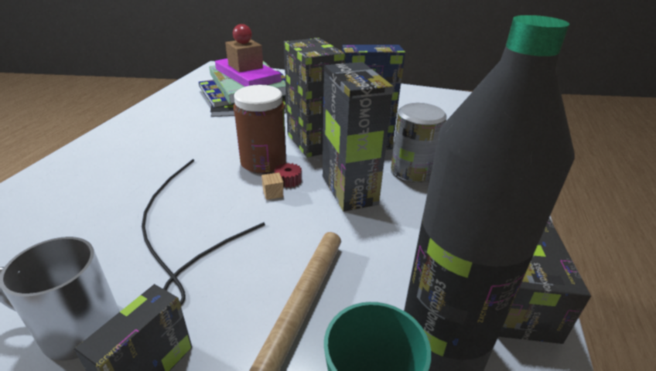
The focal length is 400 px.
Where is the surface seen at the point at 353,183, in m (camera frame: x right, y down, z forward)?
(0.035, -0.003, 0.560)

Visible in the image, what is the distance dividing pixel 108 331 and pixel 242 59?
2.174 ft

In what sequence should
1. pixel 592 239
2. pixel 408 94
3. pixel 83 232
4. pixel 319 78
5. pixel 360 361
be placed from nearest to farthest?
pixel 360 361 < pixel 83 232 < pixel 319 78 < pixel 408 94 < pixel 592 239

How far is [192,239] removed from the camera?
0.529 metres

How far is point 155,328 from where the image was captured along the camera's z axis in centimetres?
34.3

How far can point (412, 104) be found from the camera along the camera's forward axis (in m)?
0.636

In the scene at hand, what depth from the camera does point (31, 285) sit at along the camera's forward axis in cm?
38.9

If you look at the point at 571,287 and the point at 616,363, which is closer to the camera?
the point at 571,287

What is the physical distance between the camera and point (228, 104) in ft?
2.820

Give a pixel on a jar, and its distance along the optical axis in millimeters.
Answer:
(260, 128), 611 millimeters

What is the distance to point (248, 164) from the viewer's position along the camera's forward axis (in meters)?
0.651

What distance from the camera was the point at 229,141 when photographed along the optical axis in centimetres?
75.3

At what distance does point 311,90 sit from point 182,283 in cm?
34.7

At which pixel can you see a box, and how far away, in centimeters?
(307, 90), 63.9 centimeters

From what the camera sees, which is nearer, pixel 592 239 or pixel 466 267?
pixel 466 267

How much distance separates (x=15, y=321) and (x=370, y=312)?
0.374 metres

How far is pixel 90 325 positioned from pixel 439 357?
0.324m

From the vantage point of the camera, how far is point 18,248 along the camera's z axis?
508mm

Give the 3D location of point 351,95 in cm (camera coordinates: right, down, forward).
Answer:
(2.8, -10.8, 48.4)
